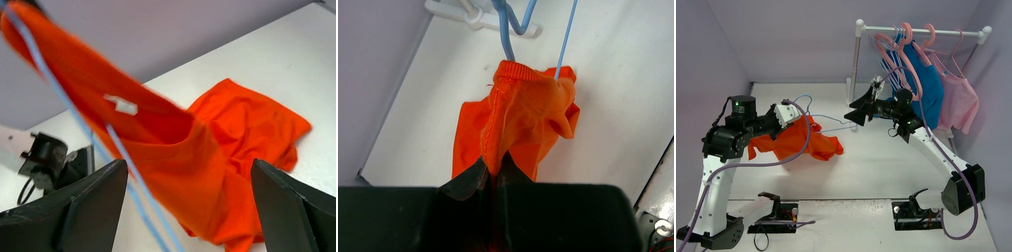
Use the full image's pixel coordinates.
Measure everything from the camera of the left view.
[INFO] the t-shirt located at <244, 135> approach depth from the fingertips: 25.0 centimetres
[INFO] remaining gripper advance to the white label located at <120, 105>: 9.9 centimetres
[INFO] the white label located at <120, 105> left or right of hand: Left
